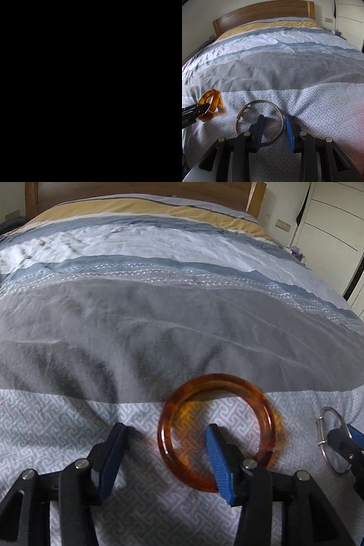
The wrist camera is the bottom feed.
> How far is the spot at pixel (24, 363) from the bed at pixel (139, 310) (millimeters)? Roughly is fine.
104
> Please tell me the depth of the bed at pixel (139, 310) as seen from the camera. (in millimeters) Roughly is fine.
158
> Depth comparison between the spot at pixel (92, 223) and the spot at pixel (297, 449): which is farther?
spot at pixel (92, 223)
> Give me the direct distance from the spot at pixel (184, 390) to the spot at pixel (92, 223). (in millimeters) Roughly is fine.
712
